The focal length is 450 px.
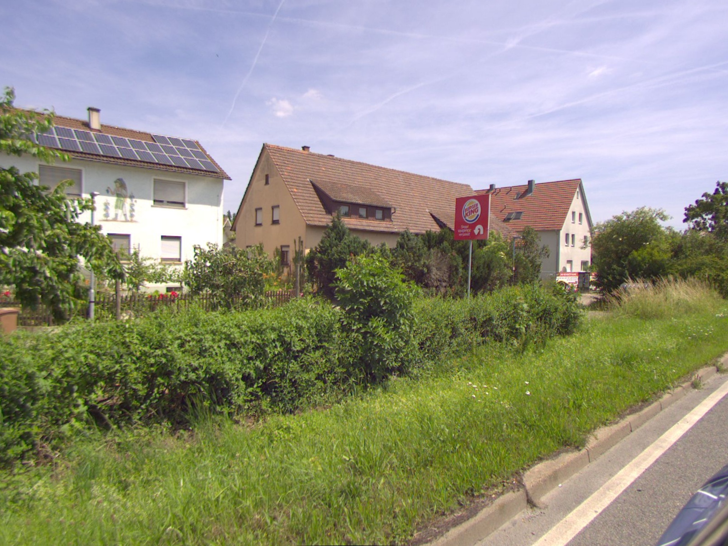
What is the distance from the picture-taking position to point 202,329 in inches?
200

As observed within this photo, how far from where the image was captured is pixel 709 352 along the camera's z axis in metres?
7.47

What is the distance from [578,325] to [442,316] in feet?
17.3

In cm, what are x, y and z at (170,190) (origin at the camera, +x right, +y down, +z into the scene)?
(-1015, -414, 2329)

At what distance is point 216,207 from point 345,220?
7.33 meters

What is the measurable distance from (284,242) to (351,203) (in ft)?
17.5

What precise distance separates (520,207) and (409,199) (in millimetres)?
23288

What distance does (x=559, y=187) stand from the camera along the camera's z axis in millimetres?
54263

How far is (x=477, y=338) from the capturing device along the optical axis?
899 centimetres

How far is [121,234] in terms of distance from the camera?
21.7 meters

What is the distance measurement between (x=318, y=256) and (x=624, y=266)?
16.7 m

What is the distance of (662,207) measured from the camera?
24854 mm

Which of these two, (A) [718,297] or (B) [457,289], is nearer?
(A) [718,297]

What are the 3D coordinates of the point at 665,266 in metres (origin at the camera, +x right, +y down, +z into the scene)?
(15.39, -0.33, 23.60)

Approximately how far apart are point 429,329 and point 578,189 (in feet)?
172

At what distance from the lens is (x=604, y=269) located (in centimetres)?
2623

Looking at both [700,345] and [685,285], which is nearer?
[700,345]

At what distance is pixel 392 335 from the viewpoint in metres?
6.65

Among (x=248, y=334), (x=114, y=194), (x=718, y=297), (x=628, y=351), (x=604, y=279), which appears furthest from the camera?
(x=604, y=279)

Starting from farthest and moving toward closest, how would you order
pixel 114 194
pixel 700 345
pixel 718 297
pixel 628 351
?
pixel 114 194 > pixel 718 297 > pixel 700 345 > pixel 628 351

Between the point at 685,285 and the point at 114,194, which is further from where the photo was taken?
the point at 114,194

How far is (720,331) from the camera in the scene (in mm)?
9782

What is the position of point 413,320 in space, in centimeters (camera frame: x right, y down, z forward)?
(78, 73, 723)
